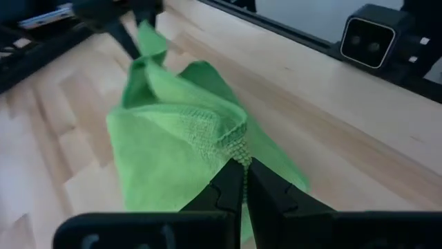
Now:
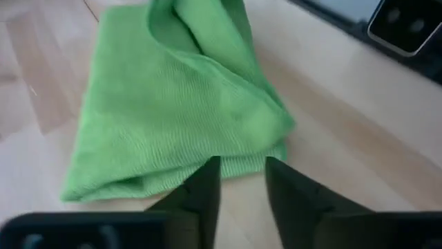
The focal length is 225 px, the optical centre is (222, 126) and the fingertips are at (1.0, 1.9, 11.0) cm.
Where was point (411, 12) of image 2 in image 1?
[367, 37]
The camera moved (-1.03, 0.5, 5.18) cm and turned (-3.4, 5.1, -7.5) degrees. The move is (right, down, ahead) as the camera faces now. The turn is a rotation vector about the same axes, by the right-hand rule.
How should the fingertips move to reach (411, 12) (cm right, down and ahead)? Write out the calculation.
Same point in image 1: (367, 37)
Lens distortion: small
With the camera's turn undone = (367, 37) rotated by (3.4, -5.1, 7.5) degrees = (354, 45)
Shift in x = 354 - 411 = -57 px
Pixels from centre = 354 - 222 = 132 px
Depth = (focal length * move right - pixels from centre * move ahead) / shift = (225 * (-1.03) - 132 * 5.18) / (-57) = (-231.75 - 683.76) / (-57) = -915.51 / (-57) = 16.1 cm
Right of the camera ≈ 13.7 cm
Down from the camera ≈ -8.3 cm
Offset = (right, down, depth) - fingertips = (13.7, -8.3, 16.1) - (1.0, 1.9, 11.0) = (12.7, -10.2, 5.1) cm
Between the fingers? no
